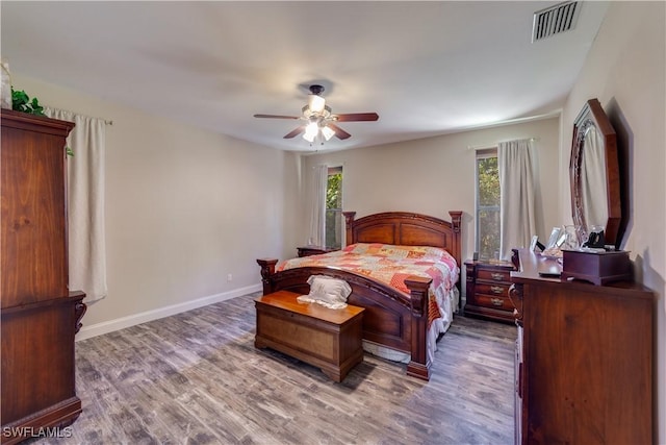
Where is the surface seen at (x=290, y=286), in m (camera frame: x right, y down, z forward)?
(-0.51, 0.76, 3.38)

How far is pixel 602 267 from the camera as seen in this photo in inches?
44.8

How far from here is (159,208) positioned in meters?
3.83

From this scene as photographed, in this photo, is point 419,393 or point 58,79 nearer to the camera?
point 419,393

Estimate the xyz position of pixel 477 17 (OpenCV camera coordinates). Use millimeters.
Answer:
(932, -1326, 1817)

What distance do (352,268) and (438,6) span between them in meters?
2.36

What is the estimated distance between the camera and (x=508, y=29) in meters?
1.95

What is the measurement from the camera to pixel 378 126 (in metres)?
4.04

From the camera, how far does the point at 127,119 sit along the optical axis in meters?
3.48

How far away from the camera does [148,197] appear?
12.2 ft

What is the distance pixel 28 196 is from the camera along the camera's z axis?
5.66ft

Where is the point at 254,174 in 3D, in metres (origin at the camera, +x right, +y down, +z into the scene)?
(-1.42, -0.87, 5.08)

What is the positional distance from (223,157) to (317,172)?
6.29 ft

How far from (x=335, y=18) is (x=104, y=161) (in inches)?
123

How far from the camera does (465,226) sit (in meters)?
4.32

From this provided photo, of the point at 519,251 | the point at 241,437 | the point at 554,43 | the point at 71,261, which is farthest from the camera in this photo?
the point at 71,261

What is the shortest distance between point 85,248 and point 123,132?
1439 millimetres

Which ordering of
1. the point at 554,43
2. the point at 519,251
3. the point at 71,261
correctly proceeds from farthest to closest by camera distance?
1. the point at 71,261
2. the point at 519,251
3. the point at 554,43

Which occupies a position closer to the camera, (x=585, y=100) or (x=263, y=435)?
(x=263, y=435)

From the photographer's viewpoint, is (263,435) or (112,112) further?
(112,112)

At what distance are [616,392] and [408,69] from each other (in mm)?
2473

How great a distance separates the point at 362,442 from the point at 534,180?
3.82 m

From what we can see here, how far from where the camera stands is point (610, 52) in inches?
67.3
